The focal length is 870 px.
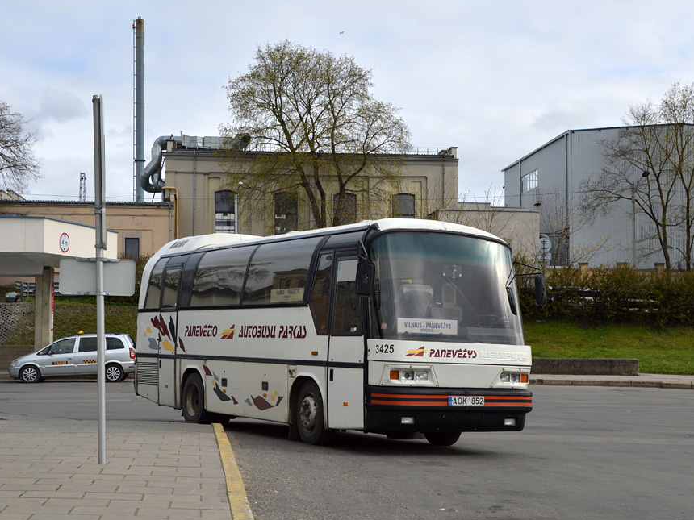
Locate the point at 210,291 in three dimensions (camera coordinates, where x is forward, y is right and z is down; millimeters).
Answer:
(15446, -2404, 555)

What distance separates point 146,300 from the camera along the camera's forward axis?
17908 mm

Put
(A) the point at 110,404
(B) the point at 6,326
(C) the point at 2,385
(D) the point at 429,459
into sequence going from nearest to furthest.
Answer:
(D) the point at 429,459
(A) the point at 110,404
(C) the point at 2,385
(B) the point at 6,326

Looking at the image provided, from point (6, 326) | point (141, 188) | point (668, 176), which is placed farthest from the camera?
point (141, 188)

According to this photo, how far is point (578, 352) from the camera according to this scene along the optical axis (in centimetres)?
3332

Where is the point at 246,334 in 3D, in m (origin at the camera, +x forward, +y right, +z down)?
(14.08, -1.61, 1.19)

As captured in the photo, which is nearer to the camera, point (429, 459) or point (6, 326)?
point (429, 459)

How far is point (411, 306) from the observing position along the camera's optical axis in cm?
1115

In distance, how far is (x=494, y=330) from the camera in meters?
11.5

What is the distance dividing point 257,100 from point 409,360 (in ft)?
126

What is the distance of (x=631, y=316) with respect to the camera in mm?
40006

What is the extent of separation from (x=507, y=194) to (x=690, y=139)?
23.9 metres

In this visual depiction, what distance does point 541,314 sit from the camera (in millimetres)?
40172

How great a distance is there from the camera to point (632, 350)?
35101mm

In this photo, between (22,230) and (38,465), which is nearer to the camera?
(38,465)

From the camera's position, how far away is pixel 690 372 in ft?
93.7

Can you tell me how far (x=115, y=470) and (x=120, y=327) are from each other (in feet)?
120

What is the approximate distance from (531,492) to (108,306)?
40.3 m

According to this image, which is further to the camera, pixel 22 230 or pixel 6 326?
pixel 6 326

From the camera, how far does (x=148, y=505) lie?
6815 millimetres

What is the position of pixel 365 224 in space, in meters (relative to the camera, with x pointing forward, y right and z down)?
(12.08, 0.25, -0.49)

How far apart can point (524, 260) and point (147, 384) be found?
2394cm

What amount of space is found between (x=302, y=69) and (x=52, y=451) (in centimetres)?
3934
